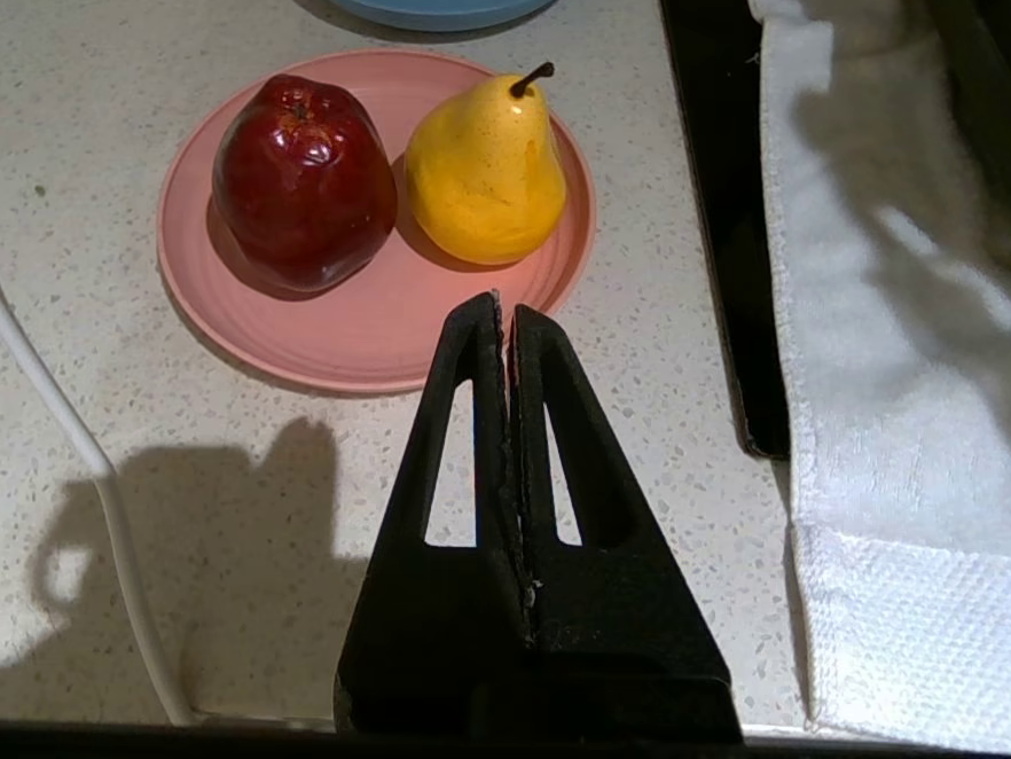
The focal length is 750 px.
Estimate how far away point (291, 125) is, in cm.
26.4
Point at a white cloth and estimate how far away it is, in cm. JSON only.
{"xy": [969, 376], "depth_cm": 30.8}
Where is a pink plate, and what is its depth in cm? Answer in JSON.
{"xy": [347, 338], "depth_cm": 31.5}
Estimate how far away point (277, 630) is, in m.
0.263
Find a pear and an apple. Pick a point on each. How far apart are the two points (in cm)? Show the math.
Pear: at (485, 175), depth: about 28.6 cm
Apple: at (302, 170), depth: about 26.6 cm
Gap across the image: about 6.7 cm
Depth gap = 28.6 - 26.6 = 2.0 cm
Straight-line distance = sqrt(gap across the image^2 + depth gap^2) = sqrt(6.7^2 + 2.0^2) = 7.0 cm
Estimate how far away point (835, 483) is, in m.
0.288
